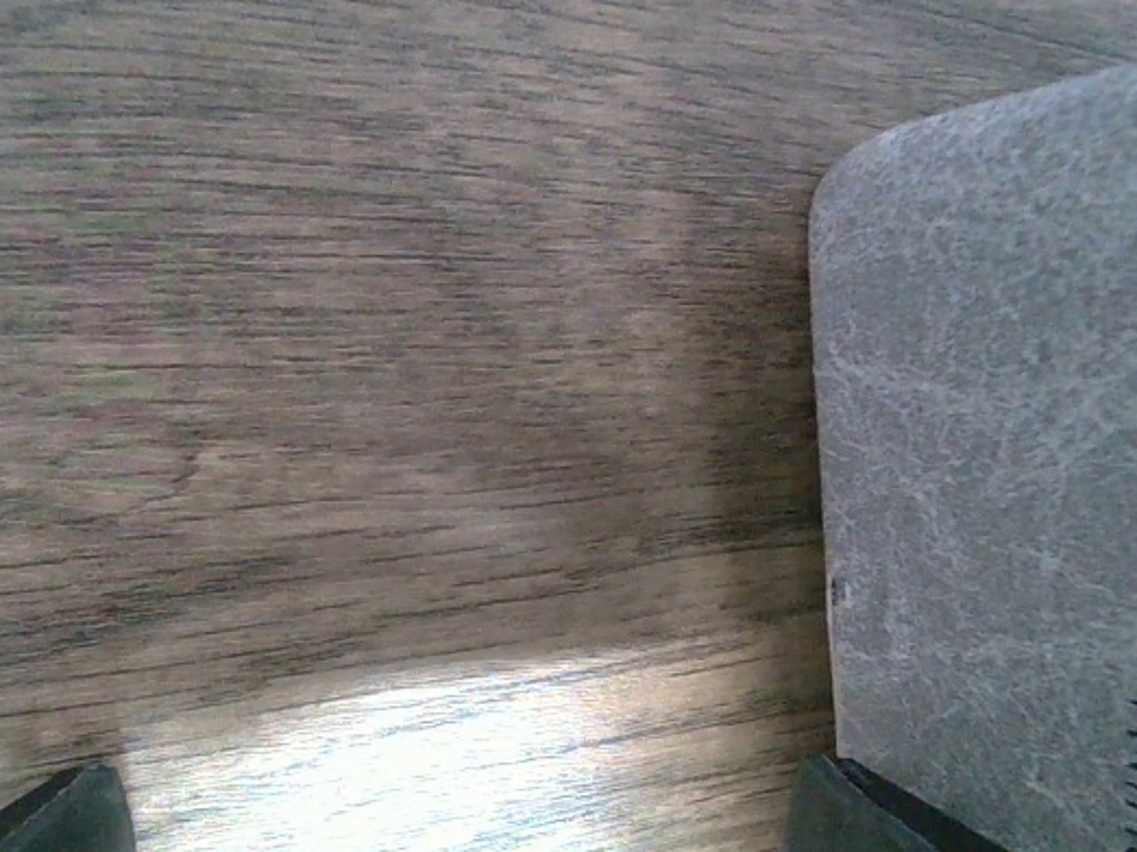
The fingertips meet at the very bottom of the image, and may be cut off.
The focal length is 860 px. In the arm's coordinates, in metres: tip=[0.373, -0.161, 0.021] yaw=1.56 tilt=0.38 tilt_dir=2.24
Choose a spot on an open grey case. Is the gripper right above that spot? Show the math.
Open grey case: pixel (992, 473)
Spot straight below the gripper: (428, 756)
Error right in the image ≈ 0.046 m
Error up in the image ≈ 0.038 m
Image right, in the arm's axes = (cos(yaw), sin(yaw)) = (cos(1.56), sin(1.56)) = (0.011, 1.000)
Image up, in the arm's axes = (-sin(yaw), cos(yaw)) = (-1.000, 0.011)
Move = error right · image right + error up · image up = 0.046 · (0.011, 1.000) + 0.038 · (-1.000, 0.011) = (-0.037, 0.046) m
New position = tip + move = (0.373, -0.161) + (-0.037, 0.046) = (0.336, -0.115) m
Distance to move = √((-0.037)² + 0.046²) = 0.059 m
Lined up (within 0.02 m)? 0.059 ≥ 0.02, so no
